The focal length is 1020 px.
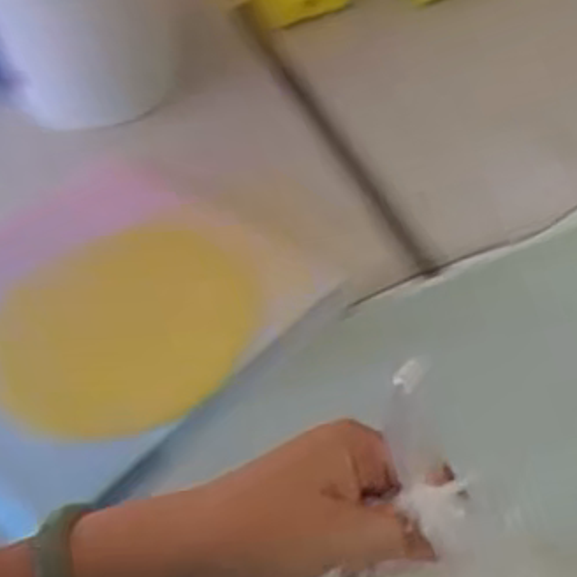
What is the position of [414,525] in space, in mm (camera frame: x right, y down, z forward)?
(51, 95, 415)

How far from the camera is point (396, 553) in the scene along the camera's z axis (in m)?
0.423

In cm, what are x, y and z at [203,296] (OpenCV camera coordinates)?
(-7.0, 0.6, 84.8)

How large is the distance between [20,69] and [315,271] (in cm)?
41.1

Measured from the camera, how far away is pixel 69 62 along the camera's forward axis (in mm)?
1020

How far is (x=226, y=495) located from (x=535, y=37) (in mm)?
1014

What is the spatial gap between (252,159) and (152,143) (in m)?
0.127

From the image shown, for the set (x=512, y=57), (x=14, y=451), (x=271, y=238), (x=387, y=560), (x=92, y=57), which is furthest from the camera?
(x=512, y=57)

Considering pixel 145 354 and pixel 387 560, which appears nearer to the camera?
pixel 387 560

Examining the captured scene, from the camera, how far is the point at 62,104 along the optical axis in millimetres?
1072

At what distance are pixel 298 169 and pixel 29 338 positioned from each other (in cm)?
34.1

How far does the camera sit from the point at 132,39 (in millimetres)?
1043

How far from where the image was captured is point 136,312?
2.808 feet

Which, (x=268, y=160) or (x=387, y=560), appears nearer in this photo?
(x=387, y=560)

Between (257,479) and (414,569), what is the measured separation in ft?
0.245

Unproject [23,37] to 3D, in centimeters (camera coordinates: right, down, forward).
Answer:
(-25.6, -24.4, 100.6)

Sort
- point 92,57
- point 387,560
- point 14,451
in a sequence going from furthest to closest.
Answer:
point 92,57 > point 14,451 > point 387,560

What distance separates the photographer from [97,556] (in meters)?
0.444

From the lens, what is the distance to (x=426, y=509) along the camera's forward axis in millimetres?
413

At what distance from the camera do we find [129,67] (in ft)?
3.436

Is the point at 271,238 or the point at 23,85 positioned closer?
the point at 271,238

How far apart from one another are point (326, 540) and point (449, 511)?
51 mm

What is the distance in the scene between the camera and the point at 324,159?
103.1 centimetres
